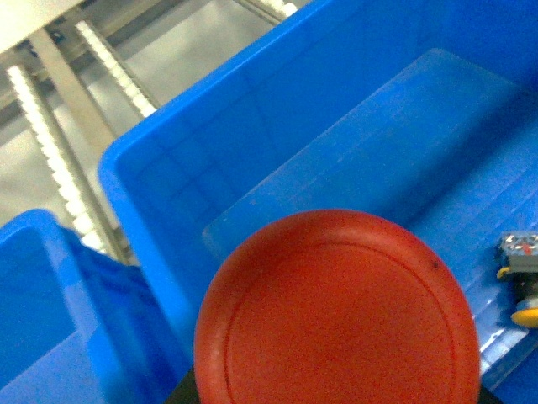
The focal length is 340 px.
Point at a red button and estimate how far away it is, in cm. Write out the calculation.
Position in the image: (337, 314)
Opposite edges: (202, 306), (469, 306)
Apparent size = 469 - 202 = 267 px
True size: about 5.8 cm
Depth = focal length * true size / apparent size = 340 * 5.8 / 267 = 7.4 cm
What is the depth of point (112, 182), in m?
0.244
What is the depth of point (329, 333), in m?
0.070
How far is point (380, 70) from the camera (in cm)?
39.9
